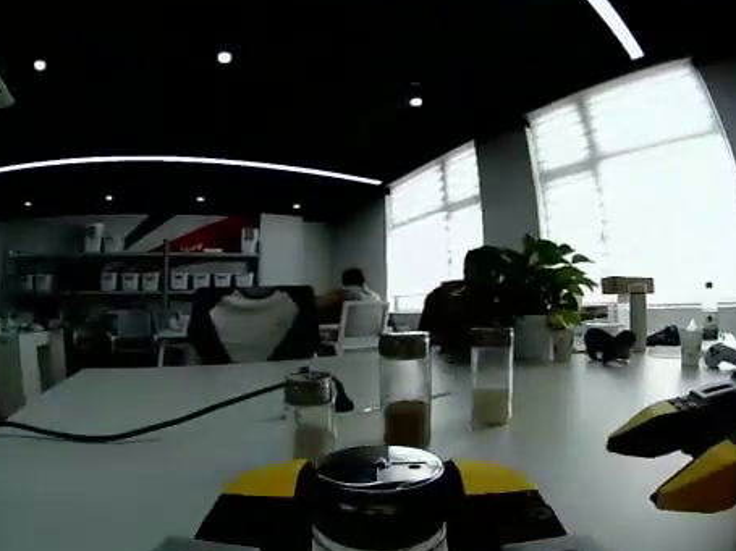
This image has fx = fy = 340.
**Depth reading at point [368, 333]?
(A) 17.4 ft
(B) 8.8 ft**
(B) 8.8 ft

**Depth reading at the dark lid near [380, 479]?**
0.3 ft

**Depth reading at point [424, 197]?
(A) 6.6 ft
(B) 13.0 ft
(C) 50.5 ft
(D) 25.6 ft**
(B) 13.0 ft

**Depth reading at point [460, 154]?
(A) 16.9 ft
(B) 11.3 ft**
(B) 11.3 ft

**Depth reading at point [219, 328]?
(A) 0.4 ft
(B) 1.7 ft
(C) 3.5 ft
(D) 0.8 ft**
(C) 3.5 ft

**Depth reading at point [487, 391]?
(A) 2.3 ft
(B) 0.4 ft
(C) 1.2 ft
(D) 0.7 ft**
(C) 1.2 ft

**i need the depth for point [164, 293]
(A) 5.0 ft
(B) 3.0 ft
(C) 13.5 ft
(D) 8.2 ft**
(C) 13.5 ft

